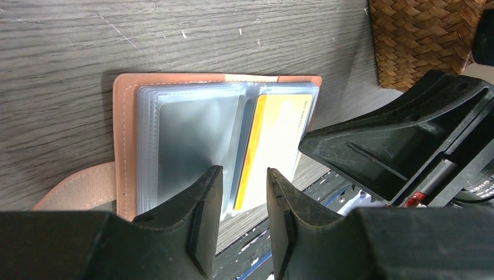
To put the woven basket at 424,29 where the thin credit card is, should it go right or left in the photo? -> Left.
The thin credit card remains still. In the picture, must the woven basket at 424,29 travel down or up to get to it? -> Down.
